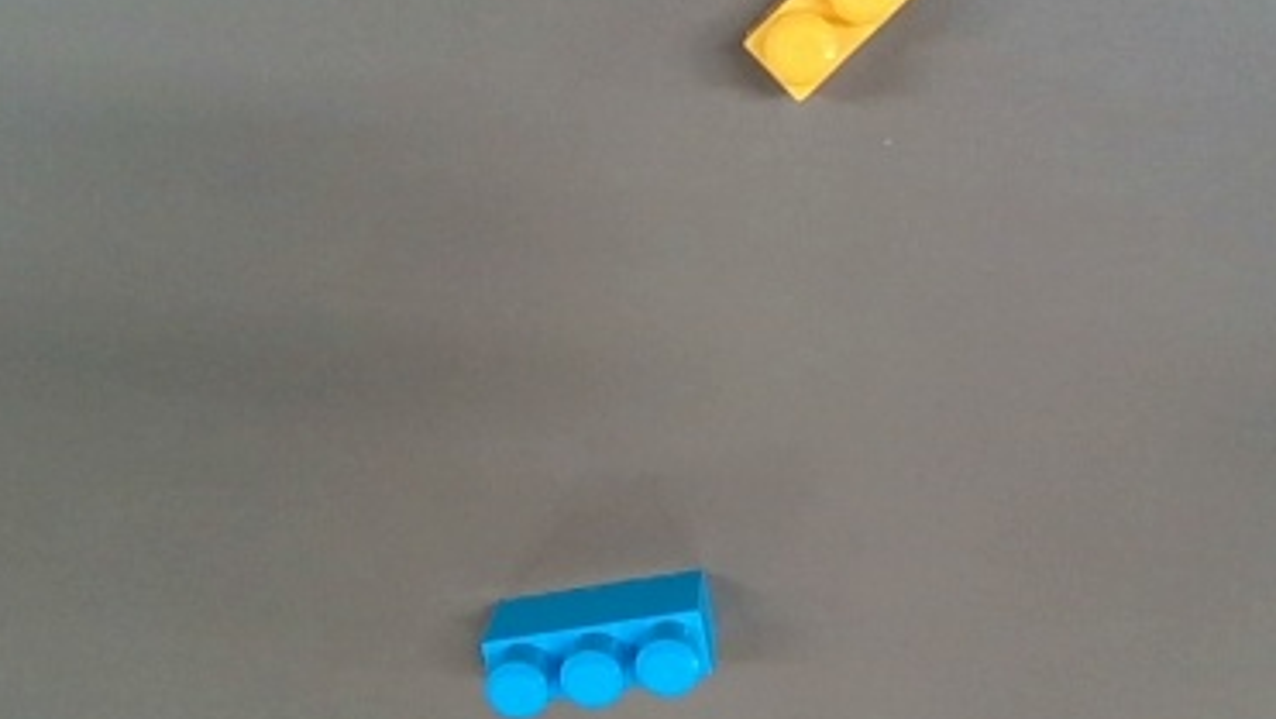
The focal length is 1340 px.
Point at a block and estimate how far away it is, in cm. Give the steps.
Location: (589, 645)
Edges: (482, 664), (713, 629)
Apparent size = sqrt((713 - 482)^2 + (664 - 629)^2) = 234 px
Actual size ≈ 9.9 cm
Distance = focal length * actual size / apparent size = 1340 * 9.9 / 234 = 56.7 cm
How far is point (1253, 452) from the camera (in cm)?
58.1
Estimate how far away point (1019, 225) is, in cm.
55.3
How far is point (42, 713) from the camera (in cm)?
62.0
